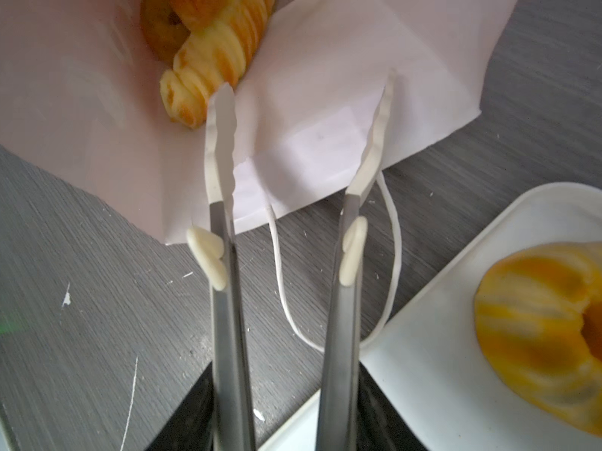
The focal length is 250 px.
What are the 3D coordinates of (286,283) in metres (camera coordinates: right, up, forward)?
(-0.013, -0.042, 0.196)

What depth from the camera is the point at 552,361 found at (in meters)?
0.122

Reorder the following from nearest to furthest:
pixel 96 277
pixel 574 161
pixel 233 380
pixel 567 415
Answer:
pixel 233 380, pixel 567 415, pixel 574 161, pixel 96 277

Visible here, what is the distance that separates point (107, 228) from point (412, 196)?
0.277 meters

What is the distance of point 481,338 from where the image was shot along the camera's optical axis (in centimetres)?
15.8

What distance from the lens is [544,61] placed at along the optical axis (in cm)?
20.4

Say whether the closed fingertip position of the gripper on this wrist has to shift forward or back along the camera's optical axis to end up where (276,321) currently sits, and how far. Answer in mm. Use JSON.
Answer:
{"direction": "forward", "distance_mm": 97}

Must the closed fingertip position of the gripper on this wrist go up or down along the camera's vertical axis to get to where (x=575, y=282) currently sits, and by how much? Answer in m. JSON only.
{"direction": "up", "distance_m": 0.027}

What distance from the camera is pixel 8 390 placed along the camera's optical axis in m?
0.216

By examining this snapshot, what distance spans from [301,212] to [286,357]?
4.06 inches

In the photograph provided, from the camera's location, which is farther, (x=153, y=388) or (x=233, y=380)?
(x=153, y=388)

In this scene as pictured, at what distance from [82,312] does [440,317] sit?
29.8cm

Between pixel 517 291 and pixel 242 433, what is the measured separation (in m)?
0.147

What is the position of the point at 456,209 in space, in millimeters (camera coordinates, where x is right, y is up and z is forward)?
(111, 11, 189)

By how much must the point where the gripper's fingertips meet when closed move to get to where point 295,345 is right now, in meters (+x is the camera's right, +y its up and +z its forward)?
(0.002, -0.031, 0.091)

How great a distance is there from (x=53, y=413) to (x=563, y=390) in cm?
35.2

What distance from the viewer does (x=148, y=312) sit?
8.27 inches

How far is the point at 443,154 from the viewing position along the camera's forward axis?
7.85 inches

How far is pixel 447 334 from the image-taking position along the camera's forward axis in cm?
16.9

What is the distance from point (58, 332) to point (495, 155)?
39.3 cm

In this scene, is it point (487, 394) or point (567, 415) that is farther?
point (487, 394)

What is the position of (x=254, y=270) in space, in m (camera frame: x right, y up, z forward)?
(-0.038, -0.034, 0.203)

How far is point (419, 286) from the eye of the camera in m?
0.181

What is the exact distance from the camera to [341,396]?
6.6 cm

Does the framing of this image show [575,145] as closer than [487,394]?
No

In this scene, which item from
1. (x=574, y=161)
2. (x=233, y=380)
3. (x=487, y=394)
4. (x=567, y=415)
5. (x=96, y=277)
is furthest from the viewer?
(x=96, y=277)

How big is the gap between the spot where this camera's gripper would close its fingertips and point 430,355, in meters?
0.120
